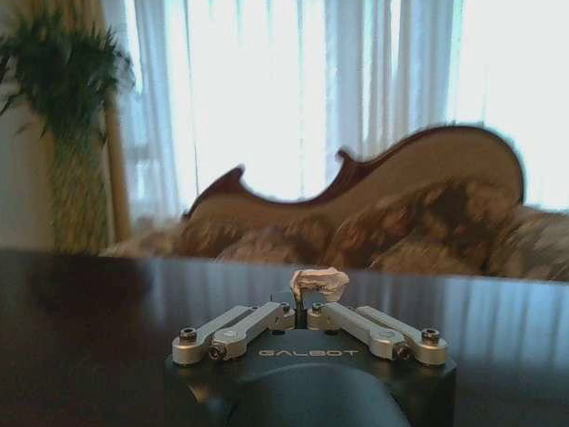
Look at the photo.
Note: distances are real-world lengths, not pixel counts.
Going straight from pixel (202, 91) to pixel (228, 114) covers 0.25 metres.
Going straight from pixel (381, 26) to pixel (332, 110) covers 0.57 metres.
Going straight from pixel (278, 192) to pixel (211, 89) covers 0.86 metres.
Pixel (202, 91) lies at roughly 2.53 metres from the camera.
In camera coordinates, pixel (381, 26) has a depth of 2.22 metres.
By my estimate, pixel (228, 114) is 2.52 metres from the camera.
Measured from the camera, pixel (332, 110) is 2.36 metres away.
